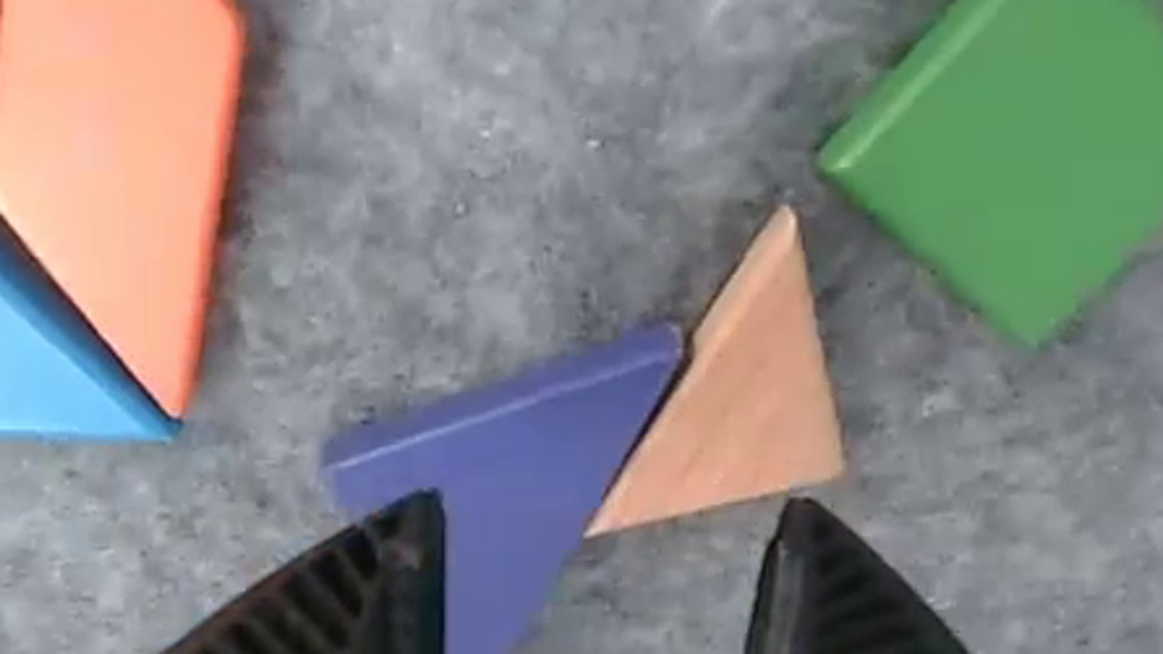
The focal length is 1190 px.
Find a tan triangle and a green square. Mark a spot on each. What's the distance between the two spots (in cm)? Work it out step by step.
Tan triangle: at (746, 398), depth ≈ 14.7 cm
Green square: at (1038, 121), depth ≈ 13.4 cm
Offset in the image plane ≈ 4.4 cm
Depth offset = 14.7 − 13.4 = 1.3 cm
Total distance = √(offset in the image plane² + depth offset²) = √(4.4² + 1.3²) = 4.6 cm
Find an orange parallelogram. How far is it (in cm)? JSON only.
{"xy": [111, 184], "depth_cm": 13.7}
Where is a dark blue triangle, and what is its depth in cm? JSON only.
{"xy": [510, 482], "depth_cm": 15.3}
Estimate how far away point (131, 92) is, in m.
0.13
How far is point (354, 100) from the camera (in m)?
0.14
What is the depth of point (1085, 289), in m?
0.14
